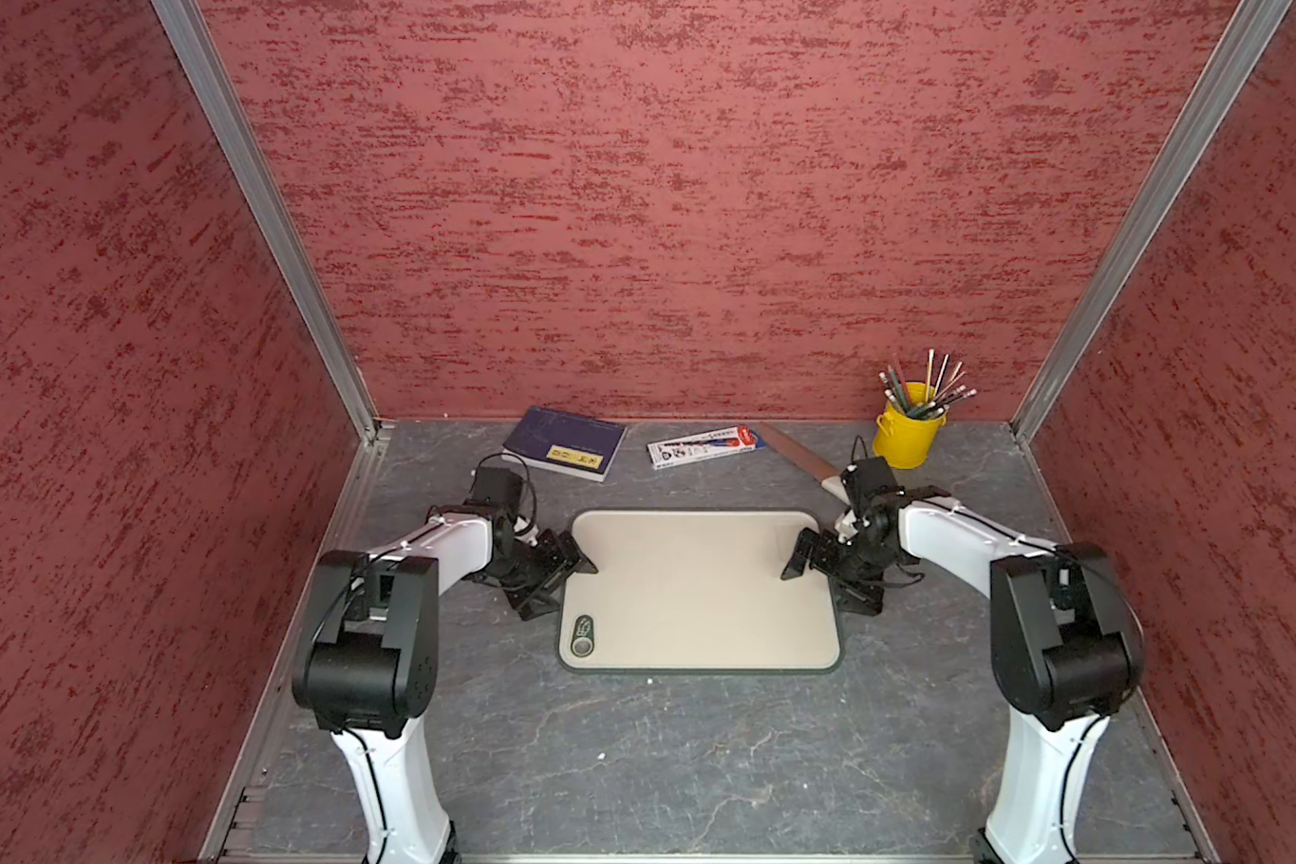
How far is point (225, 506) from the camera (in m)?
0.873
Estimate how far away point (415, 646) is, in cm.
53.1
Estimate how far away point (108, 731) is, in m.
0.694
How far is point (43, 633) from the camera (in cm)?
61.9
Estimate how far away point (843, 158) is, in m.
0.897
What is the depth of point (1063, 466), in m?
1.177
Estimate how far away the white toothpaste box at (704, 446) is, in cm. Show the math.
True size ≈ 20.5 cm
Endpoints: (647, 458), (760, 434)
Size in the image = sqrt((760 - 647)^2 + (458 - 434)^2) = 116 px
Focal length ≈ 690 px
Distance from the camera = focal length * true size / size in the image = 690 * 20.5 / 116 = 121.9 cm
